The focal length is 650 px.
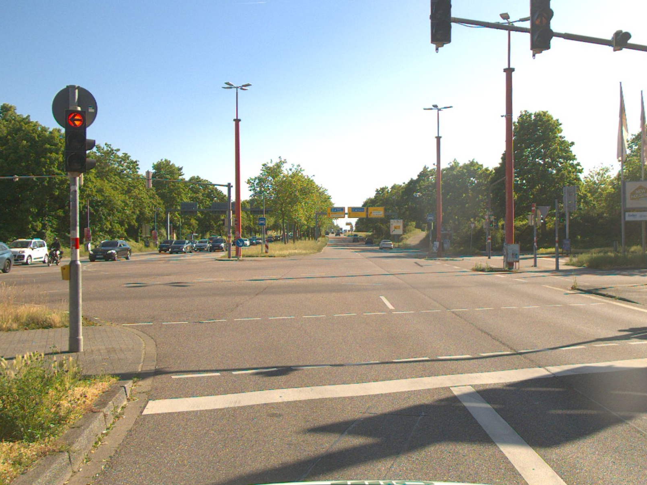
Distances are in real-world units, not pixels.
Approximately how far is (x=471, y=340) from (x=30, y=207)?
202ft

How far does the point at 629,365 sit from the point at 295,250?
2018 inches

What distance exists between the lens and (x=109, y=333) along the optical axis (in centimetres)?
1092

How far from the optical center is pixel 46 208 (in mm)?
70067

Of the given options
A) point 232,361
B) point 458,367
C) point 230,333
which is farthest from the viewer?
point 230,333

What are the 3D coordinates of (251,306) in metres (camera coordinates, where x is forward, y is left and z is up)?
(14.96, 1.63, -1.39)

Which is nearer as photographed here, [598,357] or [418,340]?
[598,357]

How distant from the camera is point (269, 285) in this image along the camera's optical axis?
21.3 metres

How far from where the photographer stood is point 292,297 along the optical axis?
56.2 feet

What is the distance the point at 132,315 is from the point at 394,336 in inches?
226

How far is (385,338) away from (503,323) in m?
3.13

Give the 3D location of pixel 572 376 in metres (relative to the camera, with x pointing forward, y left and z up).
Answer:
(7.34, -2.83, -1.46)

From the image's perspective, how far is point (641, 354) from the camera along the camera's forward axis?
8.78 metres

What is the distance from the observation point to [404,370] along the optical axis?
25.2 ft

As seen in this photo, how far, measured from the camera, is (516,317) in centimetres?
1325

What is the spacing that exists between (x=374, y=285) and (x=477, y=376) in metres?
14.1

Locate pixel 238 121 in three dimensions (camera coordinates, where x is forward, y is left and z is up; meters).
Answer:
(50.44, 6.52, 8.85)

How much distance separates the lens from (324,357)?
8.61 meters

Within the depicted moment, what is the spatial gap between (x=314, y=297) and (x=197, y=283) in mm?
6135

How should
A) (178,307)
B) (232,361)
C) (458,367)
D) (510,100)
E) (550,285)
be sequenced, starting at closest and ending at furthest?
(458,367) → (232,361) → (178,307) → (550,285) → (510,100)

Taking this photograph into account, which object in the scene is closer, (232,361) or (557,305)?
(232,361)

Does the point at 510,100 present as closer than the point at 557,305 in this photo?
No

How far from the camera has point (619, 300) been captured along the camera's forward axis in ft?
55.5
